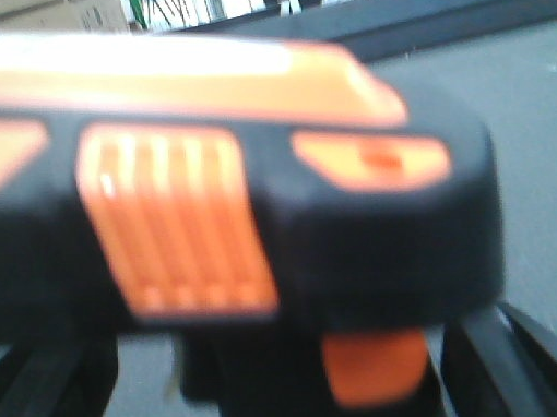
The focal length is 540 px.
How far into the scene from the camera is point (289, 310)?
65 millimetres

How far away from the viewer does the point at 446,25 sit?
67.8 centimetres

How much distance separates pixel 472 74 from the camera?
57.2 cm

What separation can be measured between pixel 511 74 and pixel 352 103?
1.785 feet

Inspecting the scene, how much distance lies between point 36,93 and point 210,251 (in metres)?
0.030

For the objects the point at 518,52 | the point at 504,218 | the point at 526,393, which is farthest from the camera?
the point at 518,52

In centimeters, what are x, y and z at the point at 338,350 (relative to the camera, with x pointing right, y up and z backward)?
(0.9, -2.3, -8.7)

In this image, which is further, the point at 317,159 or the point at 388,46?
the point at 388,46

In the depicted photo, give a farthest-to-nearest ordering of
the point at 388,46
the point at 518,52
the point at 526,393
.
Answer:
the point at 388,46, the point at 518,52, the point at 526,393

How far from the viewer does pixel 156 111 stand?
66 mm

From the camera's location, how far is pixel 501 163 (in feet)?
1.292

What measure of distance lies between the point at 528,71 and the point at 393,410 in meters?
0.540

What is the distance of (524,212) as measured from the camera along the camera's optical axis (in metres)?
0.335

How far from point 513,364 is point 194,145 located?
59 millimetres

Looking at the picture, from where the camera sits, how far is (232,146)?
2.46 inches

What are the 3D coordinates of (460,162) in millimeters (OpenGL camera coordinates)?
(21, 5, -62)

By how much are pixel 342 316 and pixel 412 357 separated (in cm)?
2.7

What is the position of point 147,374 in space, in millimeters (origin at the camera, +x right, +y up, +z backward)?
(-67, -86, -283)

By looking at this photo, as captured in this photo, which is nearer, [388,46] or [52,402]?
[52,402]

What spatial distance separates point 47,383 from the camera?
0.086 m

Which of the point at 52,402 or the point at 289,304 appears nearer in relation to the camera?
the point at 289,304

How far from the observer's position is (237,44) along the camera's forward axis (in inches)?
3.06
